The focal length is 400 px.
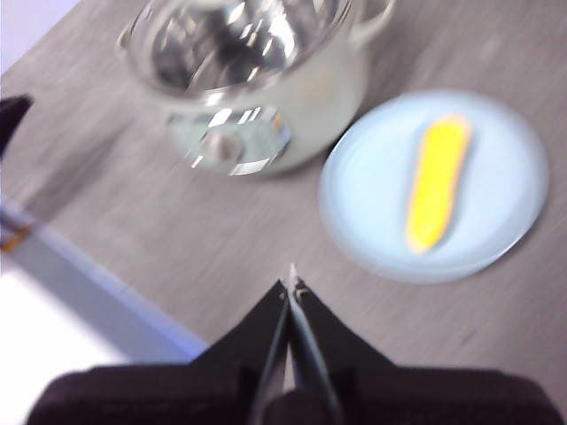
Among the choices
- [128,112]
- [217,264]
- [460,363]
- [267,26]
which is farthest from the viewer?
[128,112]

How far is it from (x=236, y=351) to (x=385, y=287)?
30.3 cm

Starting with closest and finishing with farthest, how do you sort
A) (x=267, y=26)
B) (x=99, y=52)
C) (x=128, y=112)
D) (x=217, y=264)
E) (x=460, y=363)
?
(x=460, y=363)
(x=217, y=264)
(x=267, y=26)
(x=128, y=112)
(x=99, y=52)

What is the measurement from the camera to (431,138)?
0.393m

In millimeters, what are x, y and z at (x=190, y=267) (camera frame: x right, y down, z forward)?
(-107, 61, 428)

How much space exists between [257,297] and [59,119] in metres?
0.448

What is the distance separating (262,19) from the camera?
502mm

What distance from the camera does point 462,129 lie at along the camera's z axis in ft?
1.274

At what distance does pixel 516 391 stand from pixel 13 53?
37.31 inches

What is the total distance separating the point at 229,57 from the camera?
1.679 feet

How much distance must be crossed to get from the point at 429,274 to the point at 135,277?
30.5 cm

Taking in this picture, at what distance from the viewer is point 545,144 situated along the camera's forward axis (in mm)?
400

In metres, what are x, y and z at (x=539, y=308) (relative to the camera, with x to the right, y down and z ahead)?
(0.203, 0.080, 0.328)

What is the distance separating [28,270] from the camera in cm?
48.8

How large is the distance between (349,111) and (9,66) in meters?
0.707

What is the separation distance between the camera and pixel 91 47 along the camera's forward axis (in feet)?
2.276

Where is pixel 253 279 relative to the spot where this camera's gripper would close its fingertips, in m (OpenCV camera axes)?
(-0.037, 0.043, 0.269)

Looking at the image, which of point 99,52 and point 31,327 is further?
point 99,52

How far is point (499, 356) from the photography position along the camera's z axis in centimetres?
31.8

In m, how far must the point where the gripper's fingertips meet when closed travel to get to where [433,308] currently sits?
0.254

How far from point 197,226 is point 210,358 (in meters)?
0.383

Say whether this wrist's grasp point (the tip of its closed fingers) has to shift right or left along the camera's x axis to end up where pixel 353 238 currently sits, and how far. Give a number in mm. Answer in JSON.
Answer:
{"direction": "right", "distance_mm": 62}

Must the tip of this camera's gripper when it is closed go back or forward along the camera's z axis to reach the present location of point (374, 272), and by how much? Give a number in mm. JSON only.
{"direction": "forward", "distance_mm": 242}

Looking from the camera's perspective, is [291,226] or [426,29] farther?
[426,29]

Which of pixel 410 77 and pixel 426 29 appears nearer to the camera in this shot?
pixel 410 77

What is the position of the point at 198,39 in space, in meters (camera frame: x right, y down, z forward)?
(-0.111, -0.209, 0.487)

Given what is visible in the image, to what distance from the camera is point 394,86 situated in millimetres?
486
